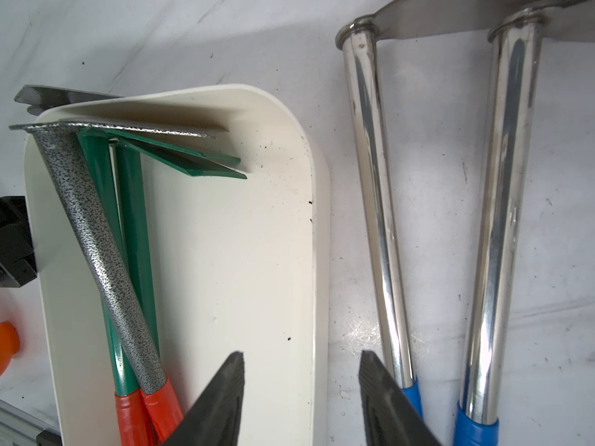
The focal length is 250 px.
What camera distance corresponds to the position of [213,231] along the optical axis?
246mm

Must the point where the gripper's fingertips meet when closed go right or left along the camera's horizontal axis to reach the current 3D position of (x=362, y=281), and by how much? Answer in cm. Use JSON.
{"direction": "right", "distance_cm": 5.2}

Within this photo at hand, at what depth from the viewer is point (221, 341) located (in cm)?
25.9

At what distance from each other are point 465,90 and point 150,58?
283mm

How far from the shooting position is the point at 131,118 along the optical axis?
0.648 ft

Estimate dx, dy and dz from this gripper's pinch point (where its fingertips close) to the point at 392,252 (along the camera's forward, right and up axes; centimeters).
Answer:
(8.2, 6.5, 3.1)

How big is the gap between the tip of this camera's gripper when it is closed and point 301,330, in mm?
137

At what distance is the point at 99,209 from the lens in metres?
0.194

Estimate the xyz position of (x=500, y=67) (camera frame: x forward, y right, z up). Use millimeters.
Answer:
(142, 118, 84)

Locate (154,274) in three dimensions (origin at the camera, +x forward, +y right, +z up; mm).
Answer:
(278, -156, -52)

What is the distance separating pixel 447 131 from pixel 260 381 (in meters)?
0.262

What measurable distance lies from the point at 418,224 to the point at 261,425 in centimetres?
24.0

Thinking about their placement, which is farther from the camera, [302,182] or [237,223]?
[237,223]

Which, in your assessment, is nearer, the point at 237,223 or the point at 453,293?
the point at 453,293

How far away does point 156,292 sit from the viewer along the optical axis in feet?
0.921

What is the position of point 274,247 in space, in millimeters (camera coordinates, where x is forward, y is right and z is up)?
(225, -21, -20)

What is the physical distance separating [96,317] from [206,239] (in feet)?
0.450

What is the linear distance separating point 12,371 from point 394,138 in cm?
65.6

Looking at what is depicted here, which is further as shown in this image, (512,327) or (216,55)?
(216,55)

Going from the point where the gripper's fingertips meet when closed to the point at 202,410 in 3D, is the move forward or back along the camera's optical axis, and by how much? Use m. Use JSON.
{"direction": "back", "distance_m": 0.028}

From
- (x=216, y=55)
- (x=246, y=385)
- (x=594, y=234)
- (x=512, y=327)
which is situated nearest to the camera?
(x=594, y=234)

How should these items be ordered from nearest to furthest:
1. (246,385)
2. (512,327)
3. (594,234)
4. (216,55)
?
(594,234) < (512,327) < (216,55) < (246,385)

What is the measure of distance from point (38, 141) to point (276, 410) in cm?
28.1

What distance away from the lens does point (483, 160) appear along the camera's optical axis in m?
0.157

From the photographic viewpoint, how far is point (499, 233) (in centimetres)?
15.3

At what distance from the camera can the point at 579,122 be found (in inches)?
5.88

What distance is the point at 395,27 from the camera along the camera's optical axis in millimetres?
162
